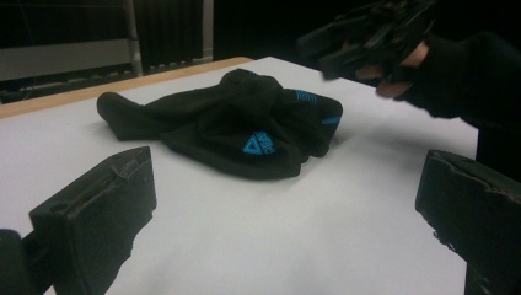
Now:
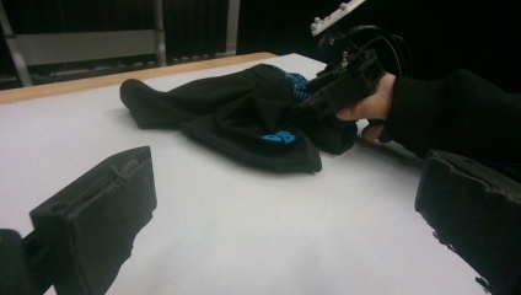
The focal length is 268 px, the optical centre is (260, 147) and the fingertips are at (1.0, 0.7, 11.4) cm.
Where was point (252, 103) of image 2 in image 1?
[232, 110]
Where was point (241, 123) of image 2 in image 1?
[222, 132]
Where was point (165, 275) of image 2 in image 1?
[162, 282]
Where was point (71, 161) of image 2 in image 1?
[51, 178]
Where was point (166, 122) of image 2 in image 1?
[146, 133]
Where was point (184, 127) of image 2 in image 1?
[165, 138]
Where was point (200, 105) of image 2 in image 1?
[179, 114]
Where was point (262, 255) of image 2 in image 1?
[254, 257]
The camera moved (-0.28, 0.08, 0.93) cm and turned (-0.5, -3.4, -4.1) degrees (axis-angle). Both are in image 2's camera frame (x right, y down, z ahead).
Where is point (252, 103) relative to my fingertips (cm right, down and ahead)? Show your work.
Match in image 1: (232, 110)
Lens distortion: small
With the camera's turn undone = (232, 110) rotated by (0.5, 3.4, 4.1) degrees = (251, 106)
Disparity in y = 106 - 103 = 3 px, too small to triangulate
Depth by eye ≈ 32.1 cm
Right of the camera = (x - centre x) × depth / focal length = (252 - 260) × 32.1 / 268 = -1.0 cm
Down from the camera = (y - centre y) × depth / focal length = (103 - 147) × 32.1 / 268 = -5.3 cm
From the fingertips = (right, down, depth) - fingertips = (-1.0, -5.3, 32.1) - (1.0, 0.7, 11.4) = (-2.0, -6.0, 20.7) cm
Would closing now pinch that exact spot? no
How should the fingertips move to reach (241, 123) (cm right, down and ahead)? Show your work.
Match in image 1: (222, 132)
Lens distortion: small
With the camera's turn undone = (222, 132) rotated by (0.5, 3.4, 4.1) degrees = (239, 128)
Disparity in y = 128 - 123 = 5 px, too small to triangulate
Depth by eye ≈ 32.5 cm
Right of the camera = (x - centre x) × depth / focal length = (241 - 260) × 32.5 / 268 = -2.3 cm
Down from the camera = (y - centre y) × depth / focal length = (123 - 147) × 32.5 / 268 = -2.9 cm
From the fingertips = (right, down, depth) - fingertips = (-2.3, -2.9, 32.5) - (1.0, 0.7, 11.4) = (-3.3, -3.6, 21.1) cm
Would closing now pinch that exact spot? no
